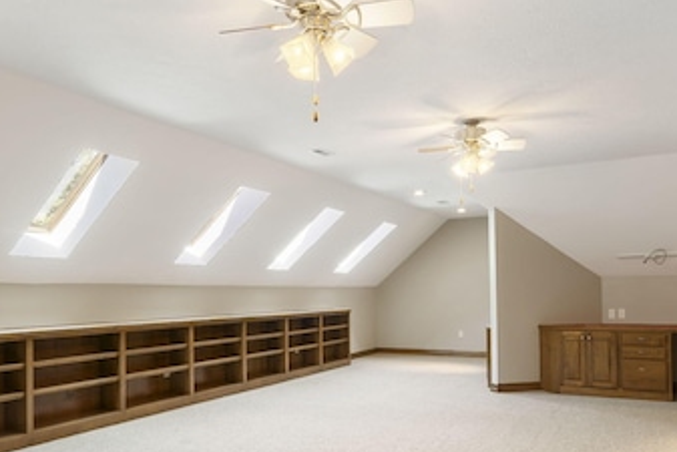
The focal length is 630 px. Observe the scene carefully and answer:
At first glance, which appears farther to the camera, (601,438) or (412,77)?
(601,438)

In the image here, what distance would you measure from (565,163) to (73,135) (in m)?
4.76

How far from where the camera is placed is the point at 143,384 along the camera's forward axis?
6.26 m

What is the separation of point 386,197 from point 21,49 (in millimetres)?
5723

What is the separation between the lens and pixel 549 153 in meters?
6.27

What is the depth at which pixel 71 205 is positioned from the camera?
5515 mm

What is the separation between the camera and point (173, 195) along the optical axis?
581 cm

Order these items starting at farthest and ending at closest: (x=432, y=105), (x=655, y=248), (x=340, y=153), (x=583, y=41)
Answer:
(x=655, y=248), (x=340, y=153), (x=432, y=105), (x=583, y=41)

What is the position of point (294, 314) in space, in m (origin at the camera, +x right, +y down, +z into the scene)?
(-0.62, 1.21, 8.41)

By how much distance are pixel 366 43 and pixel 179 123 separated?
245 centimetres

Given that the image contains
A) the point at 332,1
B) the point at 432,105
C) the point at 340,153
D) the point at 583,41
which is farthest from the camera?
the point at 340,153

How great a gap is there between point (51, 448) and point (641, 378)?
238 inches

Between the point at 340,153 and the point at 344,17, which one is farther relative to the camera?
the point at 340,153

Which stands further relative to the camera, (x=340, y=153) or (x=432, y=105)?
(x=340, y=153)

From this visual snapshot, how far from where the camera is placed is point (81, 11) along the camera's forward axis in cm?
310

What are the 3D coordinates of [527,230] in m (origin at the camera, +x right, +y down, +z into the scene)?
(2.27, 0.08, 7.89)

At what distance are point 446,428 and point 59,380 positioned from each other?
3.45 m

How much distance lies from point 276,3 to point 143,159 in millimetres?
2867

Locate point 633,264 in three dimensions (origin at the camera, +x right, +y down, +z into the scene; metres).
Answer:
(3.57, 0.50, 7.98)

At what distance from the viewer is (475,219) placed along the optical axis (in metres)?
11.0

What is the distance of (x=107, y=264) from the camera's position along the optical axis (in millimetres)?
5932

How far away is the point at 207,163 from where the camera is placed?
578 centimetres

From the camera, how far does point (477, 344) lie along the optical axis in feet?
35.6
